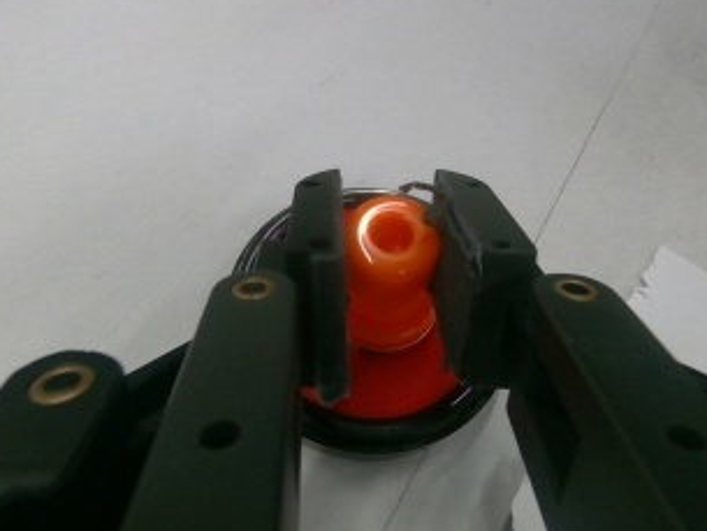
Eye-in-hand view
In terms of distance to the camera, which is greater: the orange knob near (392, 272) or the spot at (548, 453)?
orange knob near (392, 272)
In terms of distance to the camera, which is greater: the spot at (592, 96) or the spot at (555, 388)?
spot at (592, 96)
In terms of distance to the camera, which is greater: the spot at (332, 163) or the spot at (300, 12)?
spot at (300, 12)
